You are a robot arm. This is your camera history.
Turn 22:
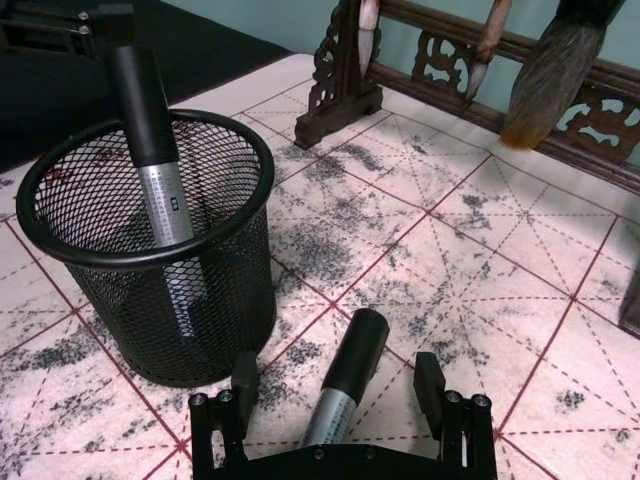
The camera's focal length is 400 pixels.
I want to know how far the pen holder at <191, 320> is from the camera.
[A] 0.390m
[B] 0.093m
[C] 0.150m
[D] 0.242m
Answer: C
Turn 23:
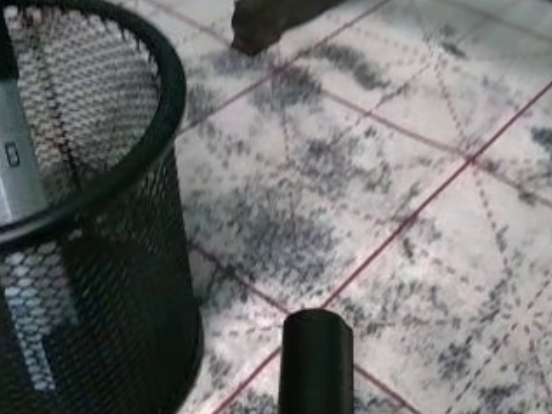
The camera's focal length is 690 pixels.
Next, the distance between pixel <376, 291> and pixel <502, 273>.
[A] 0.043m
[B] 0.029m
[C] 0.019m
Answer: A
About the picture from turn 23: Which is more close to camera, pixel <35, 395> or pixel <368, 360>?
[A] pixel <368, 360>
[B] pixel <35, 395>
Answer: B
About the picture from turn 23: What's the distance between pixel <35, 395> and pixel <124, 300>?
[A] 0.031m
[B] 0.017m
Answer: A
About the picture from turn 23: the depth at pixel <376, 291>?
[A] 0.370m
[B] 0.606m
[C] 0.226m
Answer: C
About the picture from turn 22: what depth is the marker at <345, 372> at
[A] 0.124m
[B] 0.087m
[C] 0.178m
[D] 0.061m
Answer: C
